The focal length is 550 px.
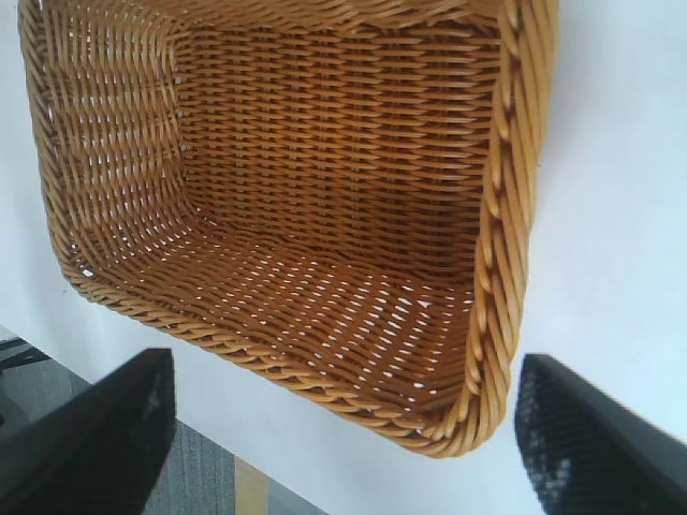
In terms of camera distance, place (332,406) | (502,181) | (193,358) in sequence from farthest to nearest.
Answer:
1. (193,358)
2. (332,406)
3. (502,181)

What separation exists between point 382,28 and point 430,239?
0.106 metres

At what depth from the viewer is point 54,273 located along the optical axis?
20.30 inches

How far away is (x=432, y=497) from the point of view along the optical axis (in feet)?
1.055

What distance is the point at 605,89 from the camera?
0.739 feet

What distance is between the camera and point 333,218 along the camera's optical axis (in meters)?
0.311

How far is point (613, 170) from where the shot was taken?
9.08 inches

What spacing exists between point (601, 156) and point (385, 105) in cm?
10.3

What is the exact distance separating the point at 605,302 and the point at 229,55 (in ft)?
0.797

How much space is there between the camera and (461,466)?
1.000ft

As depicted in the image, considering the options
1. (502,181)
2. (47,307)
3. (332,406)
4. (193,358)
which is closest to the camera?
(502,181)

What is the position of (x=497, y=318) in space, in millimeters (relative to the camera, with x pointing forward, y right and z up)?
(179, 49, -24)

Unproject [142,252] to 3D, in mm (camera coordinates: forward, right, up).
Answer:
(355, -132, -5)

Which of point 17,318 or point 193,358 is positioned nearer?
point 193,358

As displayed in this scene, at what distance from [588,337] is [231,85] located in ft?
0.783

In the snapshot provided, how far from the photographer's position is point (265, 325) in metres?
0.275

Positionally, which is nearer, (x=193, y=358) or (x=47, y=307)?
(x=193, y=358)

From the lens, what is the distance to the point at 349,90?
285 mm

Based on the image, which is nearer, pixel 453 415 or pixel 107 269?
pixel 453 415

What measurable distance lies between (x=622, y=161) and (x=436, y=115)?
0.273 feet

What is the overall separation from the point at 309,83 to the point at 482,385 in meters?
0.188

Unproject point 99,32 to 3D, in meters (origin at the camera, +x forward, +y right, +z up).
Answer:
(0.323, -0.144, 0.124)

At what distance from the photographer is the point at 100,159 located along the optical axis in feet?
1.123
